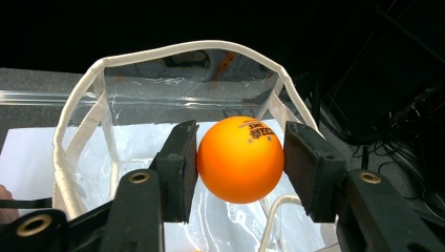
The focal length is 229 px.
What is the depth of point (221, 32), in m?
1.228
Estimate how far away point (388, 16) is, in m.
1.004
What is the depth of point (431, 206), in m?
1.325
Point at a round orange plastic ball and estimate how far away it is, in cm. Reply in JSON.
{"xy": [239, 160], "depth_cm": 7.7}
